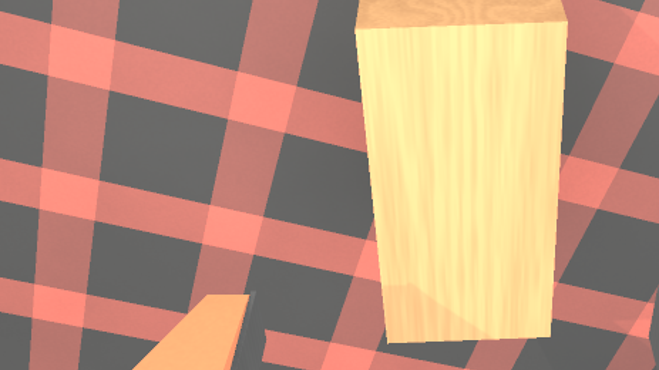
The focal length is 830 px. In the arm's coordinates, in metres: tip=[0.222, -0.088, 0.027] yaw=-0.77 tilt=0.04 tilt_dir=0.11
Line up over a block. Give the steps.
Block: at (463, 131)
Going straight down, the gripper lands at: (452, 208)
Error right in the picture ~ 0.002 m
Error up in the picture ~ 0.017 m
Picture right, in the arm's axes = (cos(yaw), sin(yaw)) = (cos(-0.77), sin(-0.77)) = (0.718, -0.696)
Picture up, in the arm's axes = (-sin(yaw), cos(yaw)) = (0.696, 0.718)
Move = error right * picture right + error up * picture up = 0.002 * (0.718, -0.696) + 0.017 * (0.696, 0.718) = (0.013, 0.011) m
Goal = tip + move = (0.222, -0.088) + (0.013, 0.011) = (0.235, -0.077) m
Distance to move = sqrt(0.013**2 + 0.011**2) = 0.017 m
Lined up to begin with (within 0.02 m)? 0.017 < 0.02, so yes
